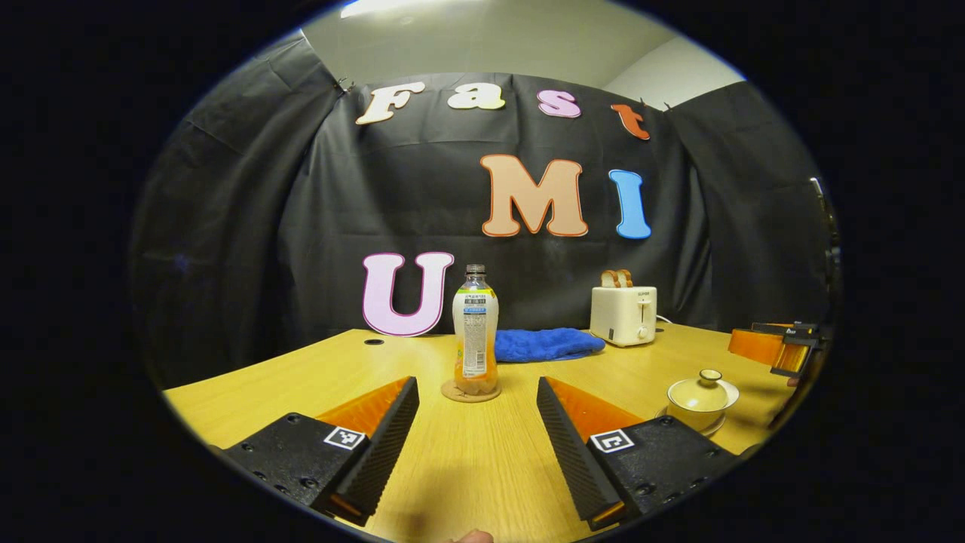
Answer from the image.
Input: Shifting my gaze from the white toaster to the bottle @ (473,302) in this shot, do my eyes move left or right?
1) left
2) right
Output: 1
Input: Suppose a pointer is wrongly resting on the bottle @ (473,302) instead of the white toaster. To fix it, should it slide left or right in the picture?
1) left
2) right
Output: 2
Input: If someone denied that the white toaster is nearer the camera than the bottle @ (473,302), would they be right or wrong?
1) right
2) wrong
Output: 1
